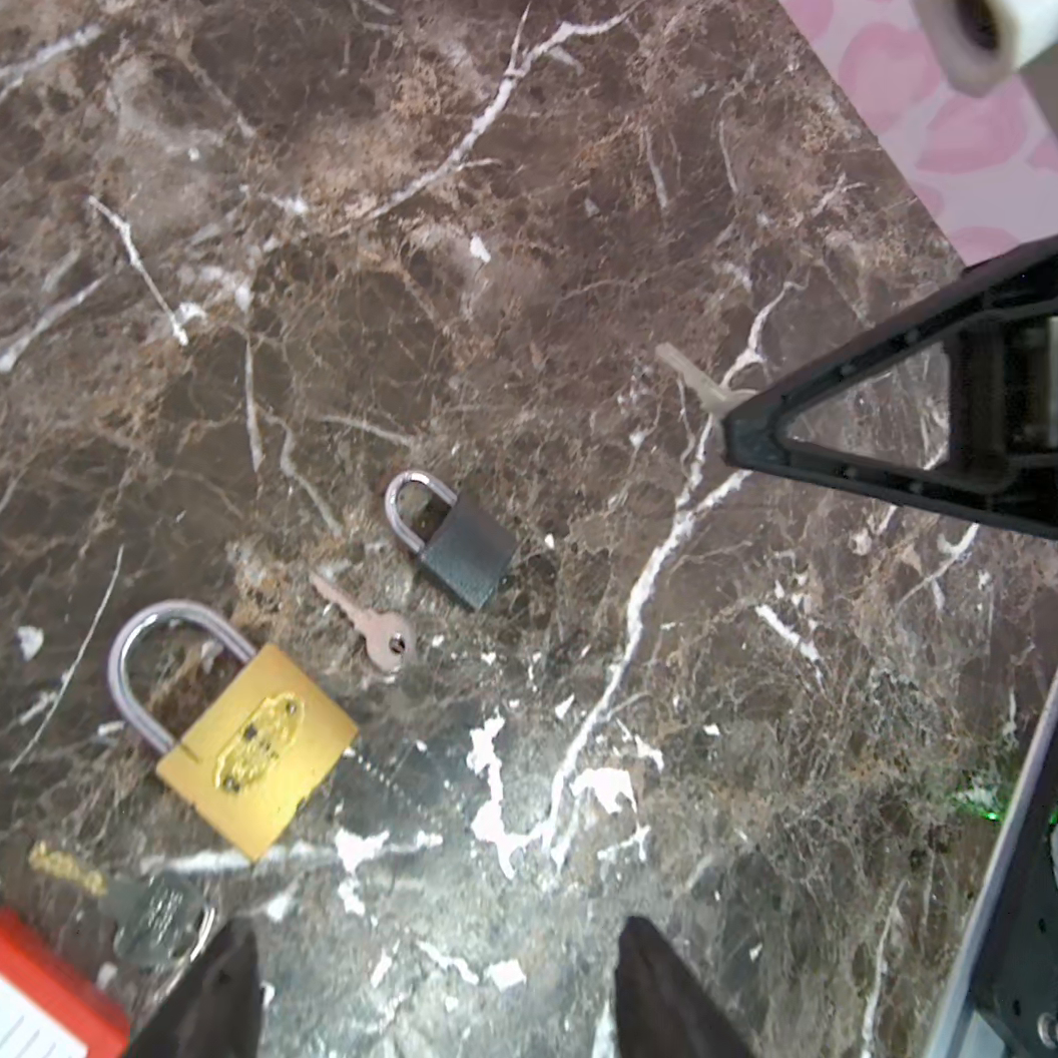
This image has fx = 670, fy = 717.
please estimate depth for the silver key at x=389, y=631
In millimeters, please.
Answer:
Estimated at 234 mm.
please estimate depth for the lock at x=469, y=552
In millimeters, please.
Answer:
Estimated at 243 mm.
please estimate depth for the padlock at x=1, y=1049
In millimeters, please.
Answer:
Estimated at 160 mm.
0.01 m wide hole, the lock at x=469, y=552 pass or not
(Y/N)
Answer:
N.
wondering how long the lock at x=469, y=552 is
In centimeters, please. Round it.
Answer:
Around 5 cm, longest side.
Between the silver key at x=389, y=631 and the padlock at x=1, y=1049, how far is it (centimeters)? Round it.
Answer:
Roughly 14 cm in a straight line.
